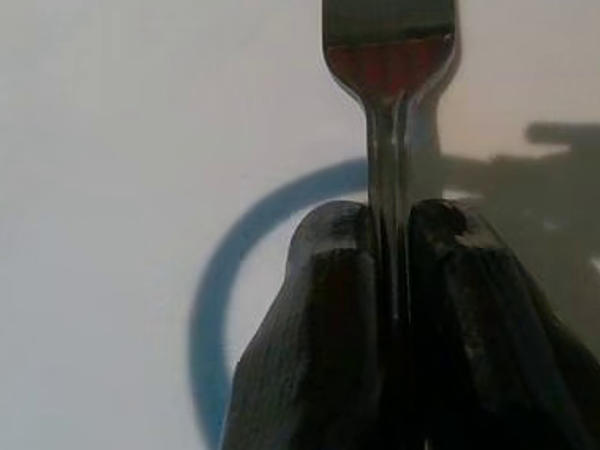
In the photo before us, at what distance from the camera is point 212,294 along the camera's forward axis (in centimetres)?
10.8

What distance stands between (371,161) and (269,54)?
2.9 cm

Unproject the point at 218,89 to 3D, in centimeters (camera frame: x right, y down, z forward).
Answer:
(-1.5, -2.6, 11.9)

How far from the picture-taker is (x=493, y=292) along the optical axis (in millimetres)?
70

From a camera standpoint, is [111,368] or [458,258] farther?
[111,368]

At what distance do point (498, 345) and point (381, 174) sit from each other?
49mm

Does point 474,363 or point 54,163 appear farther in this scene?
point 54,163

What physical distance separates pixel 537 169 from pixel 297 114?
4.3 centimetres

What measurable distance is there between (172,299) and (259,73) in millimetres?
43

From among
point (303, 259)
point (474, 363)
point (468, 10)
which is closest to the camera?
point (474, 363)

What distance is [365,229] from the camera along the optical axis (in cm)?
9.9

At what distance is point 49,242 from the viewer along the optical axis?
11.8 cm

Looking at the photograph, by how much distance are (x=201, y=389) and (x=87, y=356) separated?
20 mm

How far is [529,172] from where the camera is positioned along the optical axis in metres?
0.11

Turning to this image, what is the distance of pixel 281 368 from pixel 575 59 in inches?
3.02

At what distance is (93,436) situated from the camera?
107 mm

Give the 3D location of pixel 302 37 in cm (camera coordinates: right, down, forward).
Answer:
(0.0, -3.5, 11.8)

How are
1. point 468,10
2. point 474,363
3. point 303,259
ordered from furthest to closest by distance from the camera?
point 468,10, point 303,259, point 474,363

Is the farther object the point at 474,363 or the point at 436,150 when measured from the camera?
the point at 436,150

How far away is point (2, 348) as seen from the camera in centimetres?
11.3

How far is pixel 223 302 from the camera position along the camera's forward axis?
10.7cm

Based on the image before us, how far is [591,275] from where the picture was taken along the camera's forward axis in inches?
3.95

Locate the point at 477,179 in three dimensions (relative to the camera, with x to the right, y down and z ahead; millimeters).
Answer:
(30, -8, 107)
